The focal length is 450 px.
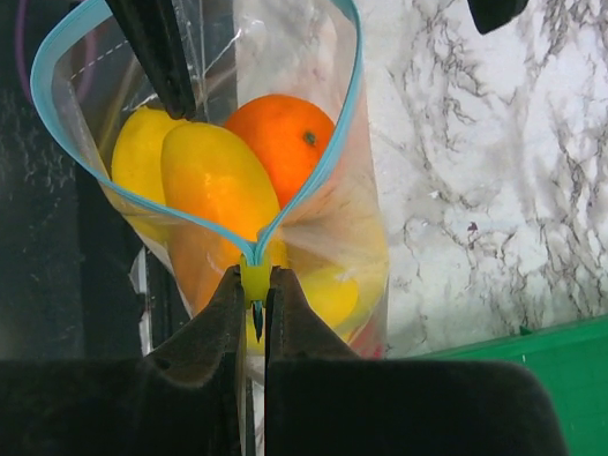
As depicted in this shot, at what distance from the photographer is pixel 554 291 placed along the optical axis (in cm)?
41.7

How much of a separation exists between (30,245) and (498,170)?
1.451 feet

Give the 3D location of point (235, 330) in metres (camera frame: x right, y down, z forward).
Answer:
(-0.014, 0.021, 0.091)

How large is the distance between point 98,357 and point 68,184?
165 mm

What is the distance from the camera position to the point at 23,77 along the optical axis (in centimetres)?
41.1

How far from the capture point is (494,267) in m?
0.417

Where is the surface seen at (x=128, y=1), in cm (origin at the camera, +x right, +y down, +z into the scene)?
(-3.0, -3.9, 7.4)

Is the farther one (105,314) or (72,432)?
(105,314)

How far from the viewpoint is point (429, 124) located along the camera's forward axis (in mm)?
418

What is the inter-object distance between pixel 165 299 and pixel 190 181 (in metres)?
0.248

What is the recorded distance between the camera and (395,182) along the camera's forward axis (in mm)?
418

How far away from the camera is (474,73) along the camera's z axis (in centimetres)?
41.9

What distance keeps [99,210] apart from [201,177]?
26.3cm

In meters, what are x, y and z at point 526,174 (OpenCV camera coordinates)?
(0.203, -0.049, 0.418)

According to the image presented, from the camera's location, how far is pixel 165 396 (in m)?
0.041

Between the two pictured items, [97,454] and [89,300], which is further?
[89,300]

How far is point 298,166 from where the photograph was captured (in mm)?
233

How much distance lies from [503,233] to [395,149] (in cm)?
12.5

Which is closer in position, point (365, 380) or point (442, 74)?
point (365, 380)

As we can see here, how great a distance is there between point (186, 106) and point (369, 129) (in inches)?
13.47

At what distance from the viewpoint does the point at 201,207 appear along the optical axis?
19.6 cm
